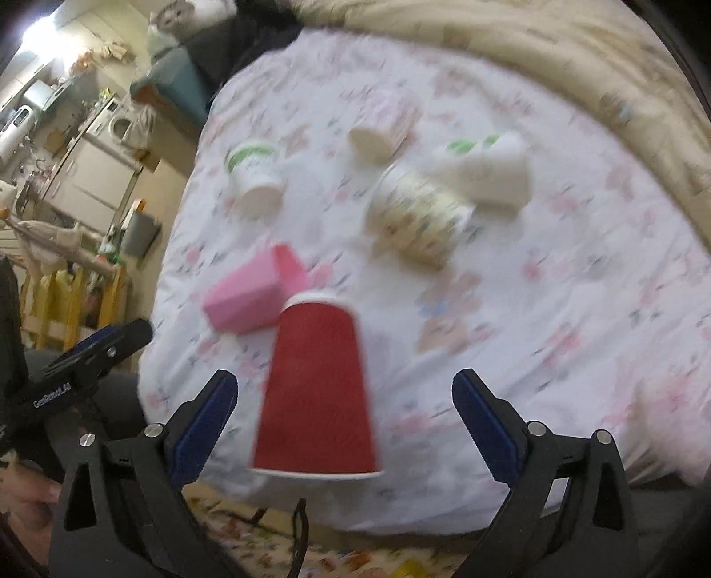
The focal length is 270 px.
Need depth of the red ribbed paper cup at <316, 391> from the camera. Give it in metres.
approximately 0.151m
Pixel <299, 375> is it farther from camera than pixel <337, 288>? Write 1 for yes and 0 for no.
0
The floral bedsheet at <556, 311> is how far from the camera (metres)?
approximately 0.171m
Find the difference in distance from the camera, pixel <399, 150> versus pixel <474, 243>. Give it in metres.
approximately 0.058m
Pixel <418, 516> vs pixel <507, 246>: is the first one nearer the camera? Write 1 for yes and 0 for no.
1
